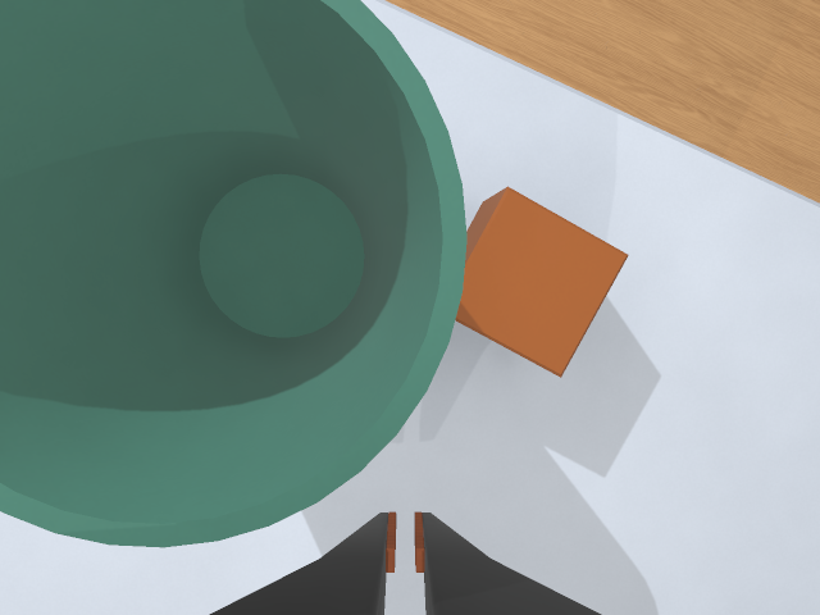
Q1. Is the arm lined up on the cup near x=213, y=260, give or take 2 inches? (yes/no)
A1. no

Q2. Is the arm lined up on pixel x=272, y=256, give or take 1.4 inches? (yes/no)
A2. no

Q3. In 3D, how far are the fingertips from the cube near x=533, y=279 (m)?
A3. 0.073 metres

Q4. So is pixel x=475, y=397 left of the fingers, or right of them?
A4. right

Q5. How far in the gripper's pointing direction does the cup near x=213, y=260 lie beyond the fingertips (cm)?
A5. 1.4 centimetres

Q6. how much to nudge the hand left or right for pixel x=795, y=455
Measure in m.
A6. 0.123 metres right

